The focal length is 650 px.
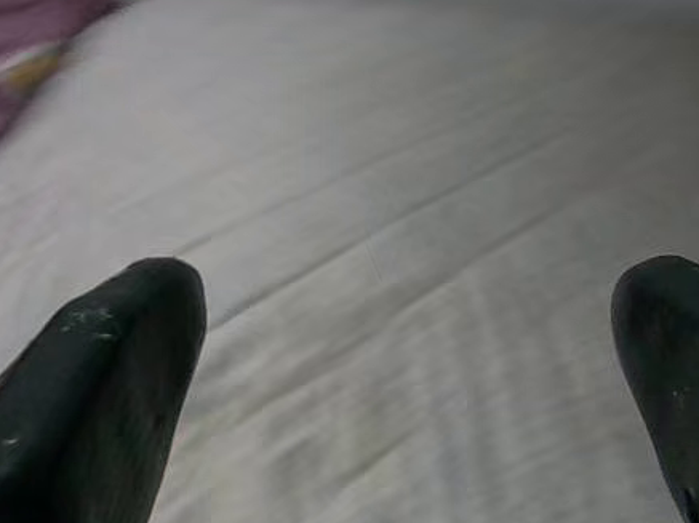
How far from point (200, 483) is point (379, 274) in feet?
0.83

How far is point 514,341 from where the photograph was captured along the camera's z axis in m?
0.56

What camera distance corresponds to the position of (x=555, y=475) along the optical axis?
1.510 ft

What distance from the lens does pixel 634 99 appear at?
91.1cm

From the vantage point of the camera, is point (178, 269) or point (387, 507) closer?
point (178, 269)

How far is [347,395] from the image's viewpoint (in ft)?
1.67

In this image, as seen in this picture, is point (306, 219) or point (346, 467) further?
point (306, 219)

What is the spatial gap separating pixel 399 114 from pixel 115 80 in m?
0.38

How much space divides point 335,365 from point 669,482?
451mm

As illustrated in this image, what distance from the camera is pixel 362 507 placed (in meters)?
0.44

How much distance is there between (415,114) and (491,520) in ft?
1.81

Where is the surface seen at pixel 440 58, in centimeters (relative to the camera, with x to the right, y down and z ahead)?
(13.7, -30.4, 96.9)

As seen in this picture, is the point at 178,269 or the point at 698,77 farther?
the point at 698,77

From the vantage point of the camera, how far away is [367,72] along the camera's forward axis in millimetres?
920

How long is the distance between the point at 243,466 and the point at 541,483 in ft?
0.69

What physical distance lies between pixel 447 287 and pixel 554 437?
0.568 feet

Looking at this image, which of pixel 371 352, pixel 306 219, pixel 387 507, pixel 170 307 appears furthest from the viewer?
pixel 306 219

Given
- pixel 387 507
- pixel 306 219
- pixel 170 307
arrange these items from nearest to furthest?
pixel 170 307, pixel 387 507, pixel 306 219

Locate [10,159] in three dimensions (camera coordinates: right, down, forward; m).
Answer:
(-0.380, -0.114, 0.736)

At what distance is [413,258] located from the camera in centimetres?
63.0

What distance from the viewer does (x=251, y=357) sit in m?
0.53

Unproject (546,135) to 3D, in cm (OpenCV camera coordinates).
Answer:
(25.4, -16.2, 82.7)

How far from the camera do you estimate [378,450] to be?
472 mm
